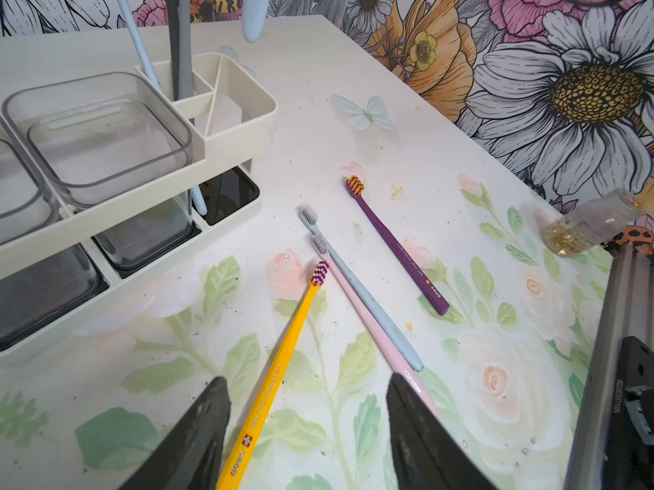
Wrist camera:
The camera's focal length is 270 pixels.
Prompt: Does the floral bench seen at (350, 76) lie farther from the camera than the white three-compartment toothbrush holder seen at (243, 91)?
Response: yes

Prompt: Please tell me the depth of the yellow plastic toothbrush seen at (278, 368) as seen from the camera. (in millimeters) Roughly is fine.
Response: 214

Prompt: Which one is deeper in the image, pixel (413, 116) or the pale blue toothbrush seen at (253, 21)?
Response: pixel (413, 116)

Prompt: what is the distance from camera to pixel (437, 306) minus the distance to pixel (115, 397)
(in millimeters) Roughly is fine.
Response: 120

Prompt: dist the floral bench seen at (350, 76) to the white three-compartment toothbrush holder seen at (243, 91) in millimeters? Roughly is fine.
Response: 359

Prompt: Estimate, in the real 3D scene, the distance from the pale blue toothbrush seen at (253, 21) to pixel (437, 306). (in millimeters) Roughly is fine.
Response: 283

